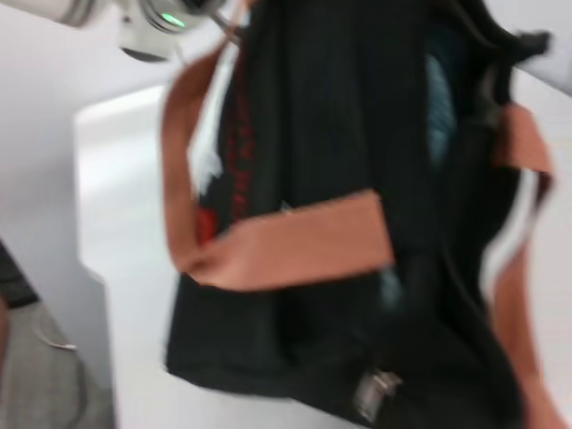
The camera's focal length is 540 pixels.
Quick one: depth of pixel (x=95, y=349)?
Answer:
~119.1 cm.
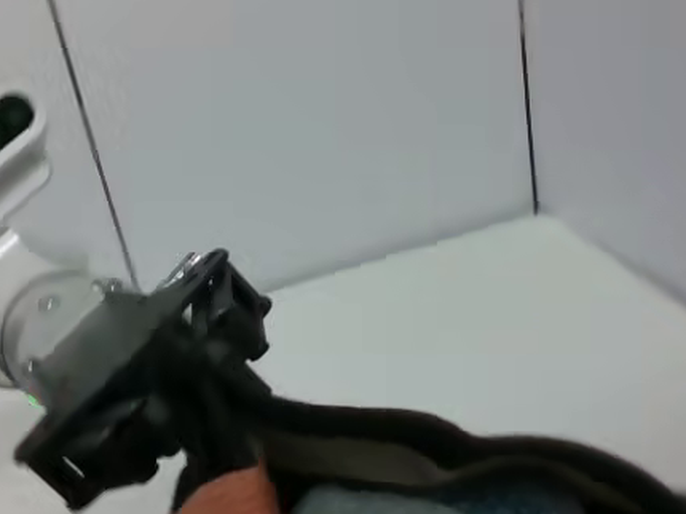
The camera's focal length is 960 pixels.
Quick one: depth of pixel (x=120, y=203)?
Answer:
~83.2 cm.
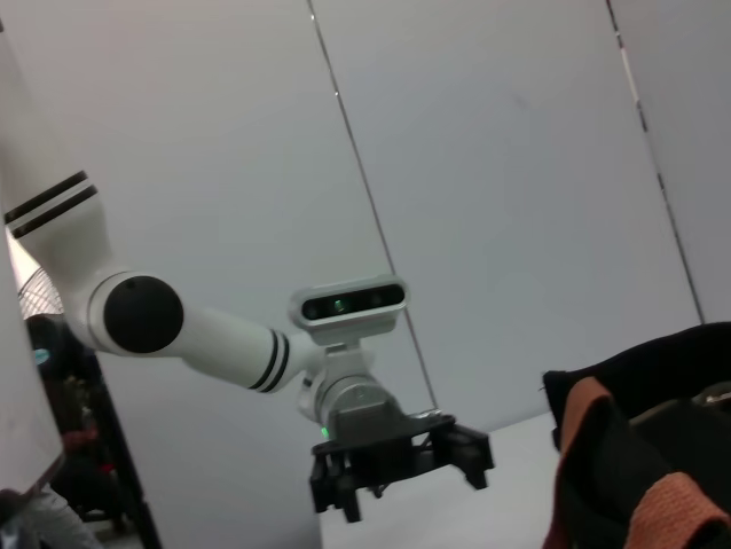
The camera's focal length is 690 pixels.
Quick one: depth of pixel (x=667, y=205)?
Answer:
~96.4 cm.
